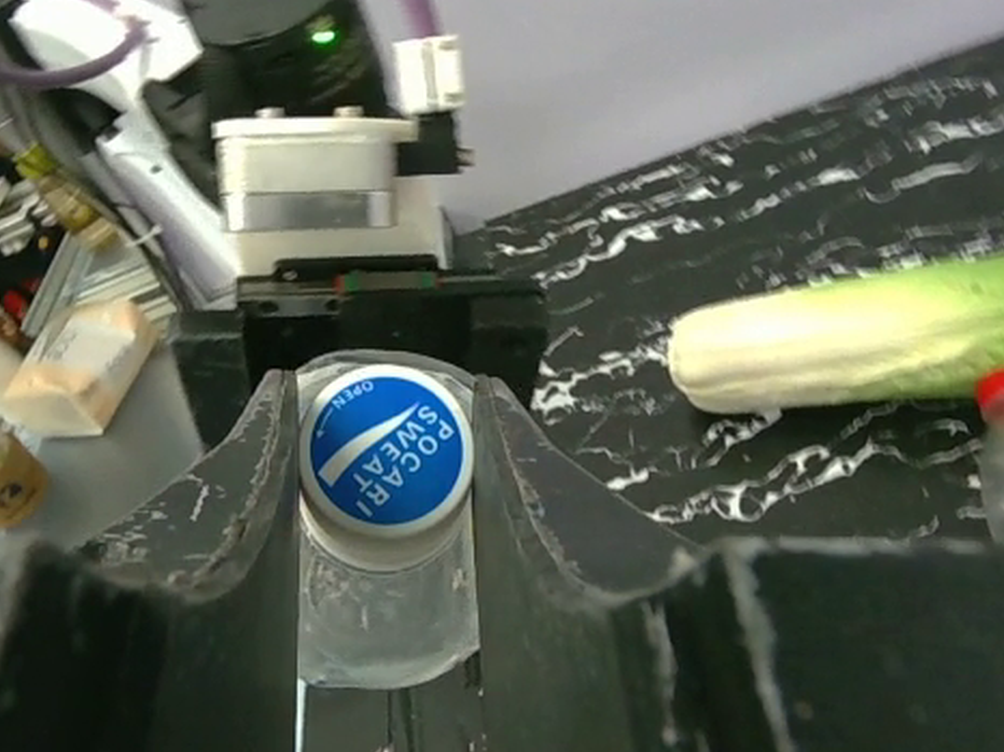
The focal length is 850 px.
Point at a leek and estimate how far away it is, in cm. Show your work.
Position in the image: (914, 332)
Edge pixels: (876, 274), (887, 397)
Size in pixels = sqrt((887 - 876)^2 + (397 - 274)^2) = 123 px
Actual size: about 7.3 cm
Distance from the camera = focal length * actual size / size in pixels = 850 * 7.3 / 123 = 50.4 cm
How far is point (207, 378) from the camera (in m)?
0.245
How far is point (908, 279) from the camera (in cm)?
49.7
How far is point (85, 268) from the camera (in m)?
1.145
